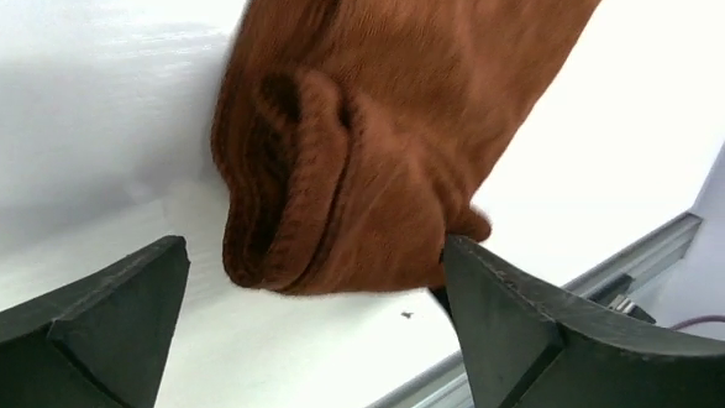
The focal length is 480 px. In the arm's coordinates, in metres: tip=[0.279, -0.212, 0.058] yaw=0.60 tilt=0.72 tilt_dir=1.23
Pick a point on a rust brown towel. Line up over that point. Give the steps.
Rust brown towel: pixel (416, 14)
Where the gripper would land: (291, 225)
Gap right in the picture ≈ 0.071 m
Gap up in the picture ≈ 0.057 m
Picture right, in the arm's axes = (cos(yaw), sin(yaw)) = (cos(0.60), sin(0.60)) = (0.825, 0.565)
Picture up, in the arm's axes = (-sin(yaw), cos(yaw)) = (-0.565, 0.825)
Move = gap right · picture right + gap up · picture up = 0.071 · (0.825, 0.565) + 0.057 · (-0.565, 0.825) = (0.026, 0.087) m
Goal = tip + move = (0.279, -0.212) + (0.026, 0.087) = (0.305, -0.125) m
Length of the move = √(0.026² + 0.087²) = 0.091 m
Lined up to begin with (within 0.02 m)? 0.091 ≥ 0.02, so no
